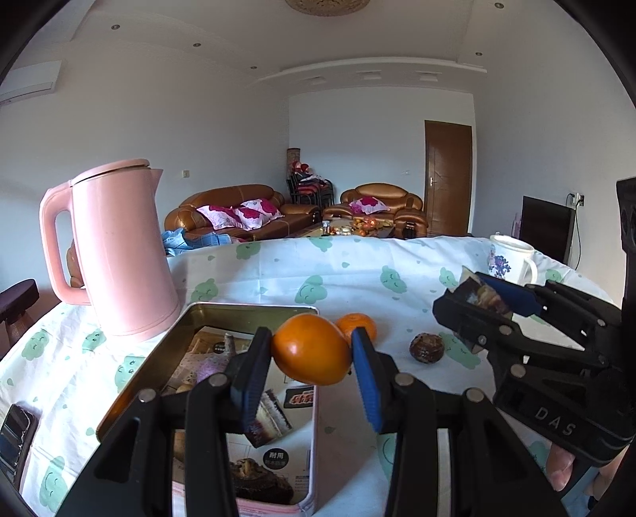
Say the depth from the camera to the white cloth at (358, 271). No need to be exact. 17 inches
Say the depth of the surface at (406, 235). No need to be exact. 122 inches
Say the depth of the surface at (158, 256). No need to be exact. 11 inches
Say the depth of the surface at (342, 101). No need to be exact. 146 inches
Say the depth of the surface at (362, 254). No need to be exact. 17 inches
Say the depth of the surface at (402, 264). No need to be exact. 17 inches
